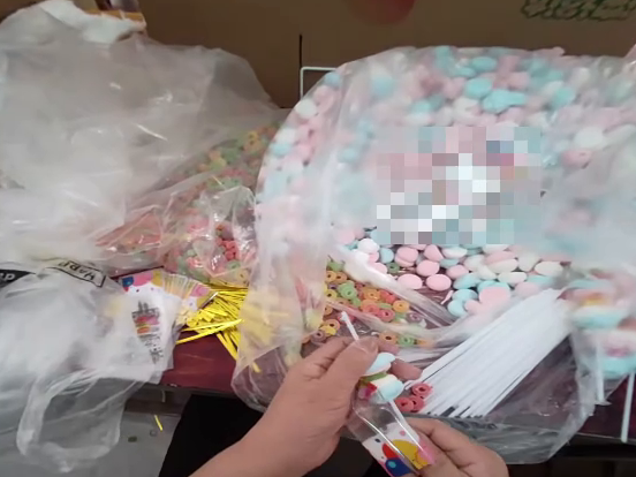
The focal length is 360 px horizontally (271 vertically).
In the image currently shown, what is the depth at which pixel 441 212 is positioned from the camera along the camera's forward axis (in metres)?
0.401

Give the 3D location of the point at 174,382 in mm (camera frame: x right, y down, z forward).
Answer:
(-135, 175, 298)

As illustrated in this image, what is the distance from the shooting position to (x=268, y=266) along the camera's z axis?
36.8 centimetres

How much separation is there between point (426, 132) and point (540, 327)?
287 millimetres

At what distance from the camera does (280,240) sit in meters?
0.389

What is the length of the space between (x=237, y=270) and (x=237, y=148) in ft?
0.748

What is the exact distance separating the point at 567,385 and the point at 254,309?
31.0 centimetres

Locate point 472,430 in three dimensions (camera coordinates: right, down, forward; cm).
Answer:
(13.1, 21.2, 26.9)

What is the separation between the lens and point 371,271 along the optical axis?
1.278 ft

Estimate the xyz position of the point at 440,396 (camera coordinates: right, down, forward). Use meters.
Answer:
(0.110, 0.185, 0.292)

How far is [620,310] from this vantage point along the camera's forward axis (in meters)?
0.323

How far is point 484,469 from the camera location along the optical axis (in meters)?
0.189

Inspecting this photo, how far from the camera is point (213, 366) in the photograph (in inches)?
12.32

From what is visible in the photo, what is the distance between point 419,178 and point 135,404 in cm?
88.2

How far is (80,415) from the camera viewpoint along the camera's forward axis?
0.257 m

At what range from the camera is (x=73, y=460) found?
23.2cm
